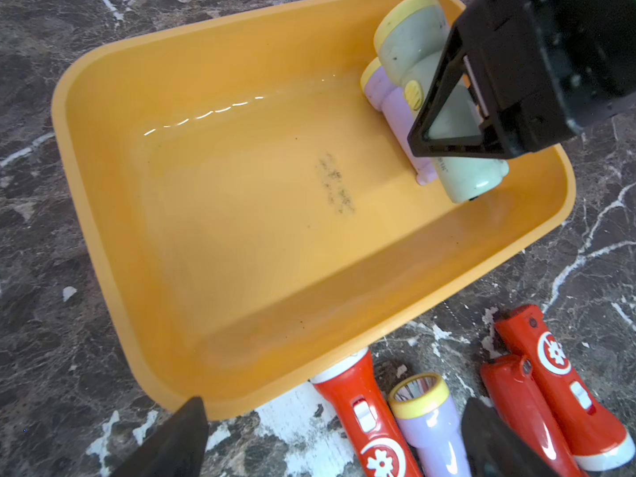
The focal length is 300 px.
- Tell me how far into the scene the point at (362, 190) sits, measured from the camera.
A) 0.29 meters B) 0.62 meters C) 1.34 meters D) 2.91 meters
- A)
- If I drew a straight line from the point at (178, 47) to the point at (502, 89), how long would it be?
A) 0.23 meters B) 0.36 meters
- A)
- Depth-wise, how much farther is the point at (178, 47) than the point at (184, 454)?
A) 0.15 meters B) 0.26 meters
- A)
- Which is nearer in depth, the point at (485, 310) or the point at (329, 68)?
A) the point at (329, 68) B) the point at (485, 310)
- B)
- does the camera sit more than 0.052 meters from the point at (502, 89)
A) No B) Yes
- B)
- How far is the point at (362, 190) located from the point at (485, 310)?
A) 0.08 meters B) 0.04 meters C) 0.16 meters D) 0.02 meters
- C)
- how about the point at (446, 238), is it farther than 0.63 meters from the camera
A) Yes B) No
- B)
